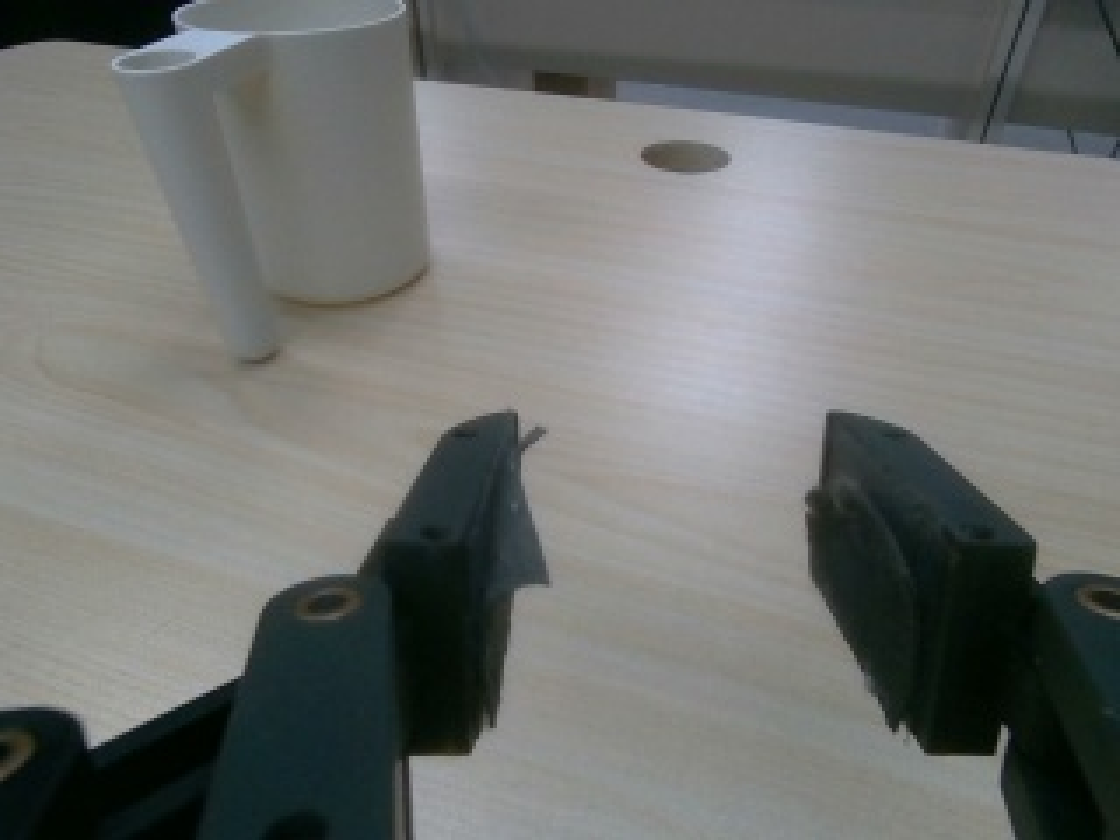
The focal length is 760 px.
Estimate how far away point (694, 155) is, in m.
0.436
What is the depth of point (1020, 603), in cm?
7.0
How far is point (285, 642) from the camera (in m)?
0.062
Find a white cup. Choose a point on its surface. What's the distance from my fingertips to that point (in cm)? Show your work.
Where the fingertips would meet: pixel (661, 463), depth ~ 11.2 cm
White cup: pixel (271, 96), depth ~ 23.7 cm
Ahead = object depth - fingertip depth = 23.7 - 11.2 = 12.5 cm
Right of the fingertips ~ -11.2 cm
Down from the fingertips ~ -10.8 cm
Distance = sqrt(ahead**2 + right**2 + down**2) = sqrt(12.5**2 + (-11.2)**2 + (-10.8)**2) = 20.0 cm
